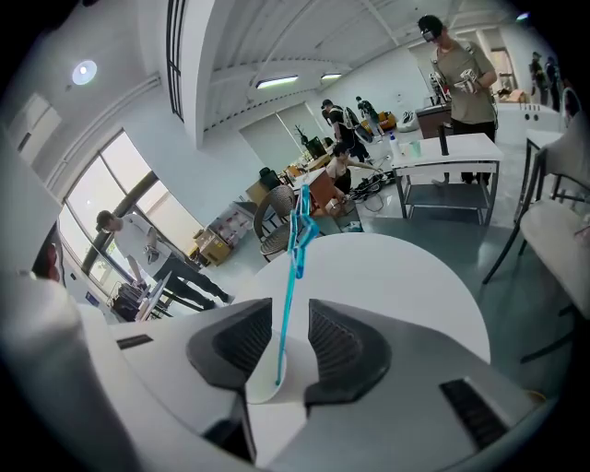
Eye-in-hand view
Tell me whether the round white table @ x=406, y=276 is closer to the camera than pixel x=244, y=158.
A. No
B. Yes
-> B
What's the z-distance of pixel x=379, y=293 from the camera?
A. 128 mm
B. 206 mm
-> B
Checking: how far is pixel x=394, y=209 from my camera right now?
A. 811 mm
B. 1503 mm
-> B
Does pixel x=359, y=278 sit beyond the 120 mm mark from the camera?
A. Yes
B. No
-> A
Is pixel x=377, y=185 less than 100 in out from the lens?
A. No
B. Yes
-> B
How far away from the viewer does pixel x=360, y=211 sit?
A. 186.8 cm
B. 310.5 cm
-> A
